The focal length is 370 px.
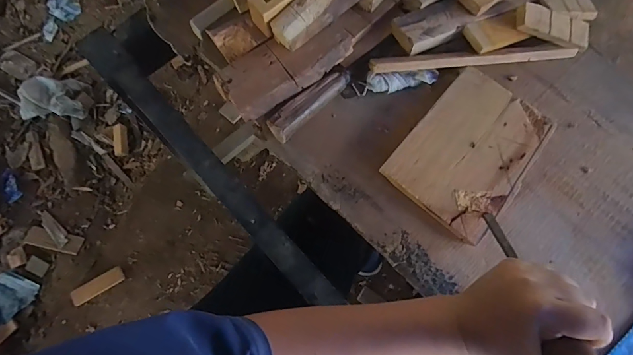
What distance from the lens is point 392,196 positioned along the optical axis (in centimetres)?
43.8

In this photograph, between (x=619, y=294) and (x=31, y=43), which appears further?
(x=31, y=43)

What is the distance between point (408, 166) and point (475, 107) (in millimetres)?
119

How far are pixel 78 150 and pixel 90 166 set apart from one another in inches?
2.92

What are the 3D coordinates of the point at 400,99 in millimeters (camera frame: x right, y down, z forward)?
(108, -100, 476)

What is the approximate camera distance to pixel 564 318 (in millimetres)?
252

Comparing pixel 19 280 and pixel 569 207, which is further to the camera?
pixel 19 280

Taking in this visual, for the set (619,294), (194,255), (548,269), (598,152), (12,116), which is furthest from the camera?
(12,116)

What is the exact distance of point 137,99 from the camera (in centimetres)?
48.4

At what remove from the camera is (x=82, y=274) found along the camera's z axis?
1.073m

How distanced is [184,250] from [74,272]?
321mm

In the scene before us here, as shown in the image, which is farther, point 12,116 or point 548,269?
point 12,116

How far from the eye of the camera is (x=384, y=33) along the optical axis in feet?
1.630

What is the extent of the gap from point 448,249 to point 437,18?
29.6cm

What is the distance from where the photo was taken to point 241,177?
1174 millimetres

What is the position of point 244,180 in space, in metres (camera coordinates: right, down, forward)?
(-0.228, 0.009, 1.172)

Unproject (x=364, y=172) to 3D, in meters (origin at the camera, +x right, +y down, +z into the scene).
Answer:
(0.058, -0.006, 0.447)

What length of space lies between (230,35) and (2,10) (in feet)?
5.073

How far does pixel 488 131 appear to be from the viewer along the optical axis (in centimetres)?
45.0

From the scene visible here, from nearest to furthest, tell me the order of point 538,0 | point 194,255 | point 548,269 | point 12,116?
1. point 548,269
2. point 538,0
3. point 194,255
4. point 12,116

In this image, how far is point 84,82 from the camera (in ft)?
4.270

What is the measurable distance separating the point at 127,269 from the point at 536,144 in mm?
1064

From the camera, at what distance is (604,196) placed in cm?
44.7
